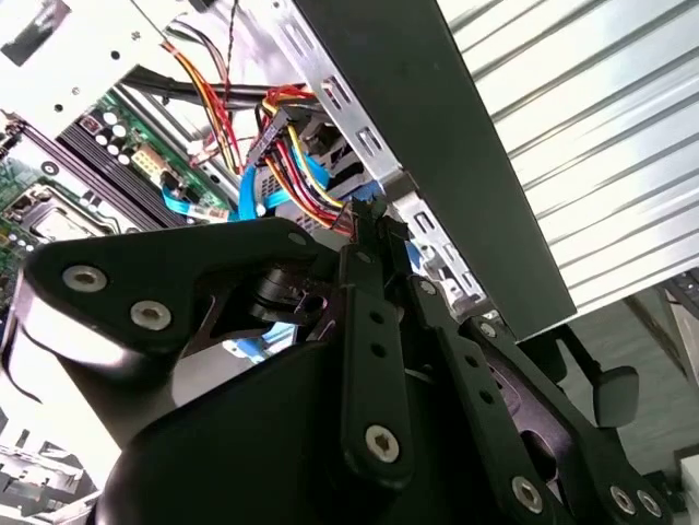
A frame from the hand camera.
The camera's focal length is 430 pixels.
In camera coordinates, the spot at (322, 79) has a depth of 5.8 inches.
Along the camera's viewing axis, the spot at (79, 346) is 2.6 inches out.
Of the spot at (67, 159) and the spot at (32, 372), the one nearer the lens is the spot at (32, 372).
The camera depth at the spot at (619, 26) is 12.1 inches.
